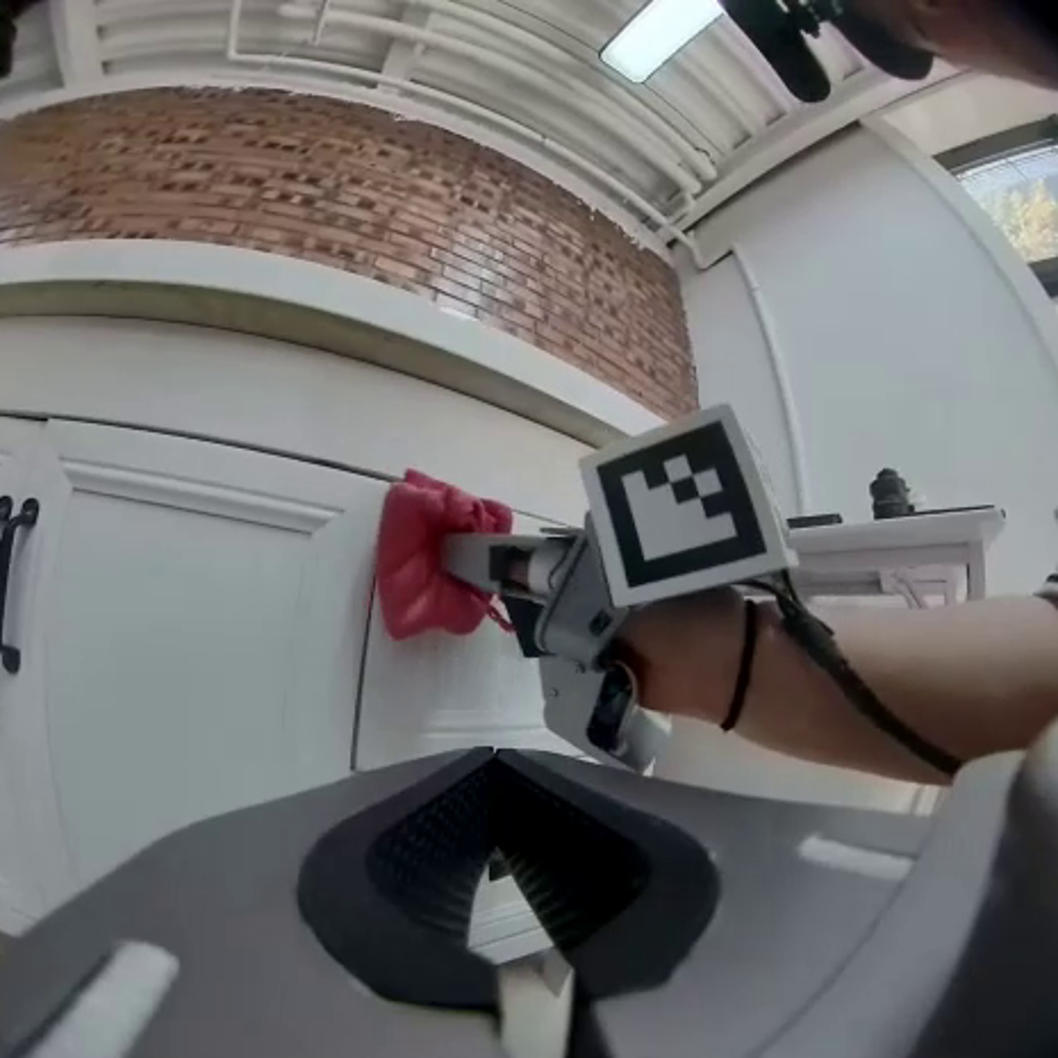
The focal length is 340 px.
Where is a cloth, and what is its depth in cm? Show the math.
Location: (424, 558)
Endpoints: (442, 632), (445, 484)
Size in pixels = √((445 − 442)² + (632 − 484)²) = 148 px
True size ≈ 10.0 cm
Distance = focal length × true size / size in pixels = 340 × 10.0 / 148 = 23.0 cm
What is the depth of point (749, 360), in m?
1.003
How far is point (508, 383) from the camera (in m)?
0.255
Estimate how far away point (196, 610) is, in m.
0.190
